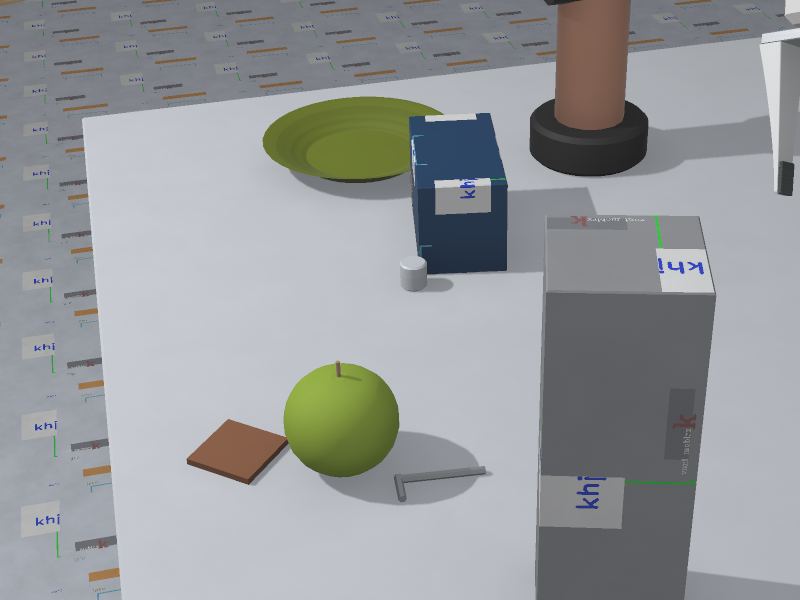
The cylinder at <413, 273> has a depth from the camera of 100 cm.
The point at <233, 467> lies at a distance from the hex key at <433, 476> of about 12 cm.
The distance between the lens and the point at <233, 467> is 83 cm.
